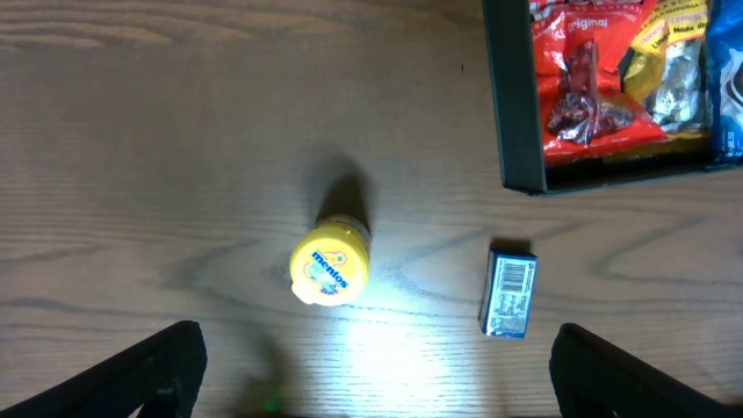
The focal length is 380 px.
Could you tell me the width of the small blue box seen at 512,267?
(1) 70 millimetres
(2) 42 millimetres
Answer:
2
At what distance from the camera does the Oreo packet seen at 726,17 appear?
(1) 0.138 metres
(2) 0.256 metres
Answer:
2
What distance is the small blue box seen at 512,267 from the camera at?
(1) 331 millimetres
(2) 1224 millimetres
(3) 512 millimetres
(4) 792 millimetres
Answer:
1
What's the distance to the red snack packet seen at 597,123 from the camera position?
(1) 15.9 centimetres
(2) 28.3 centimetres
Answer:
2
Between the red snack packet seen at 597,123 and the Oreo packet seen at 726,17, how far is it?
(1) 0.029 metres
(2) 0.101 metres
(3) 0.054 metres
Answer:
2
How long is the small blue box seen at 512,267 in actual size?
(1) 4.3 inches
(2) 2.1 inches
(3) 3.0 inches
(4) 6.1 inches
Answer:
3
